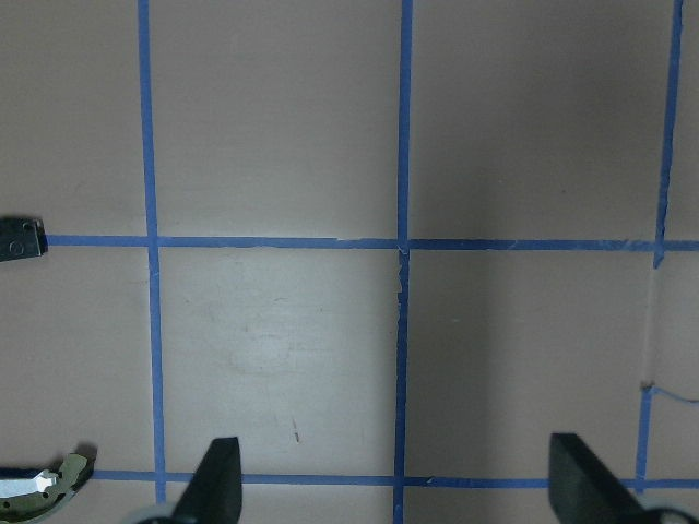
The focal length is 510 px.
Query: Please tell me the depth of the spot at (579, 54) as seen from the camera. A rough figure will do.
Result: 46 cm.
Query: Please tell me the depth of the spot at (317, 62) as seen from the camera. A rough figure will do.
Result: 46 cm.
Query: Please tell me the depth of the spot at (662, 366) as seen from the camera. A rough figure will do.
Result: 49 cm.
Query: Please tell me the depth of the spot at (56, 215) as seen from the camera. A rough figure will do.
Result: 48 cm.
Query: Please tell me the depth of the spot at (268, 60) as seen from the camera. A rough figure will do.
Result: 46 cm.
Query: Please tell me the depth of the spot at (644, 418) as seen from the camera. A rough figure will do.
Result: 50 cm.
